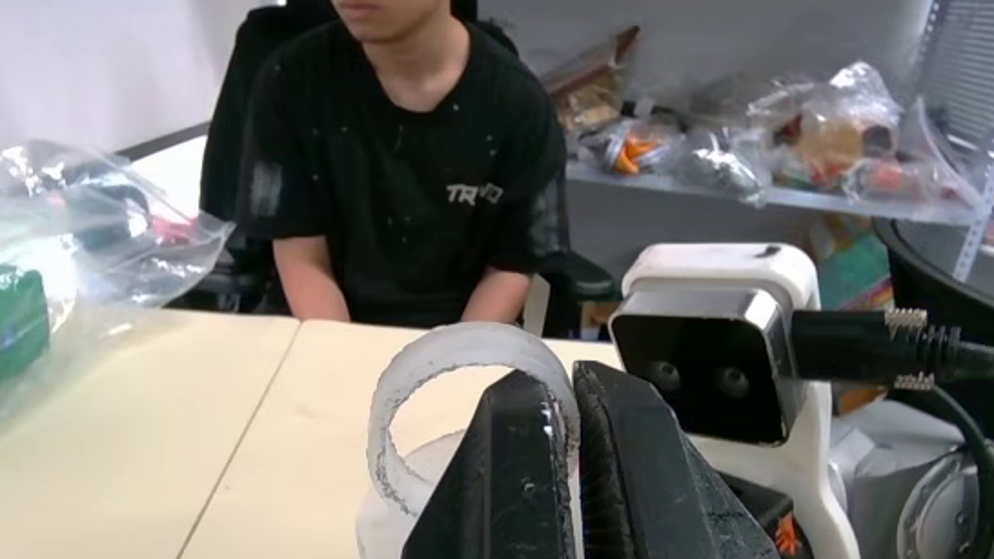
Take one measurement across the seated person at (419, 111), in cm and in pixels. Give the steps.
Real span ≈ 38.1 cm
Edges: (250, 111), (552, 111)
Span in pixels = 552 - 250 = 302 px
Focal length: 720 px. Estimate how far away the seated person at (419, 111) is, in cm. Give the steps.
Distance = focal length × real span / span in pixels = 720 × 38.1 / 302 = 90.8 cm
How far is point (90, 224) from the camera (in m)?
0.523
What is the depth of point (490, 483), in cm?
6.9
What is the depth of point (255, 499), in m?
0.407
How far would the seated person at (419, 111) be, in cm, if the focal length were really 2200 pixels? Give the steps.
Distance = focal length × real span / span in pixels = 2200 × 38.1 / 302 = 277.5 cm
